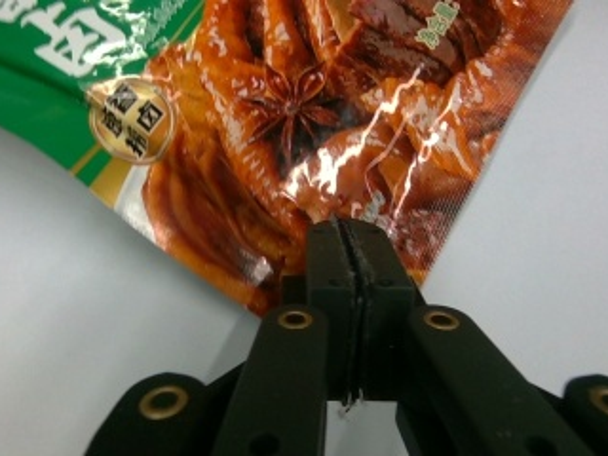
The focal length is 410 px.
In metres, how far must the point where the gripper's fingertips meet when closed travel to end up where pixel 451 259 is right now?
0.03

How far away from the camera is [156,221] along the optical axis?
11.6cm

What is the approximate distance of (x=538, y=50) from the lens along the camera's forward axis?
0.14 metres

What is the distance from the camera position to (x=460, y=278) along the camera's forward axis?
118 mm

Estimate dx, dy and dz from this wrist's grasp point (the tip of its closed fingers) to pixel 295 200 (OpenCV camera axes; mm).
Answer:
(-13, -15, 1)

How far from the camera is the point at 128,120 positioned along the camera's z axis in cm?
12.2

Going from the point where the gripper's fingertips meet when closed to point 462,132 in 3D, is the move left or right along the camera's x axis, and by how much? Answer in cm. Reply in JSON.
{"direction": "right", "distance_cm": 3.8}

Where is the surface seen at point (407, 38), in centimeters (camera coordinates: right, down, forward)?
(3.4, -6.2, 13.4)

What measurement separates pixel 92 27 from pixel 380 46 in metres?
0.09

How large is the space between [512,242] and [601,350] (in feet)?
0.12

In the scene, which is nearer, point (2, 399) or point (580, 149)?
point (2, 399)

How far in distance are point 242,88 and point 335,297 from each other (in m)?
0.08

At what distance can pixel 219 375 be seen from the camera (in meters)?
0.11

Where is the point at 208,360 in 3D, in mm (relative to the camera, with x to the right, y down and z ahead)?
(-26, 36, 111)

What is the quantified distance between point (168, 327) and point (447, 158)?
0.09 m

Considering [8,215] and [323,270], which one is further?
[8,215]

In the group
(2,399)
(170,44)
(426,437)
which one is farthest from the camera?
(170,44)

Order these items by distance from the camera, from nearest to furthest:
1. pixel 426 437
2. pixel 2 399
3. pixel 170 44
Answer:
pixel 426 437 → pixel 2 399 → pixel 170 44

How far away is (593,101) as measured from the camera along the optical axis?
5.45 inches

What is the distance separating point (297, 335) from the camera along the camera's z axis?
0.212 feet

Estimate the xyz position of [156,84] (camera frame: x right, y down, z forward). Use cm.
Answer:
(-4.5, -4.4, 12.5)

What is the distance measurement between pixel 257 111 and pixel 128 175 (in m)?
0.04

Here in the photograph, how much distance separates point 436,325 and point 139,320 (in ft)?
0.27

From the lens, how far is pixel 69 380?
0.360 feet

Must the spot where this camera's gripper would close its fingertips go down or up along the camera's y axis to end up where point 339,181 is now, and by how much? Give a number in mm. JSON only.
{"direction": "up", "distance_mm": 21}

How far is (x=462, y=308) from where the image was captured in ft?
0.38
